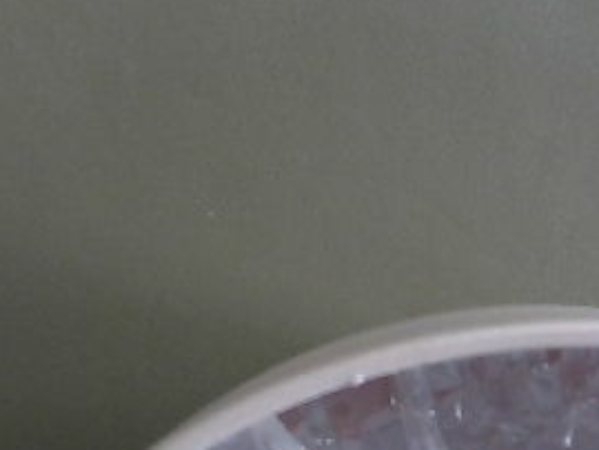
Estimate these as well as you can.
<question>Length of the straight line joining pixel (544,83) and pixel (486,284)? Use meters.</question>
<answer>Best guess: 0.048 m.</answer>
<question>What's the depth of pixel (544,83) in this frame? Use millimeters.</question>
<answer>Approximately 227 mm.</answer>
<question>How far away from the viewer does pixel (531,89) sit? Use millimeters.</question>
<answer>About 227 mm.</answer>
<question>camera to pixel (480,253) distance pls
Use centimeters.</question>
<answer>It's 23.4 cm away.</answer>
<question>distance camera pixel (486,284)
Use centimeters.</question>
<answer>Maybe 23.6 cm.</answer>
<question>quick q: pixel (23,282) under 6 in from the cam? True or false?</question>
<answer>False.</answer>
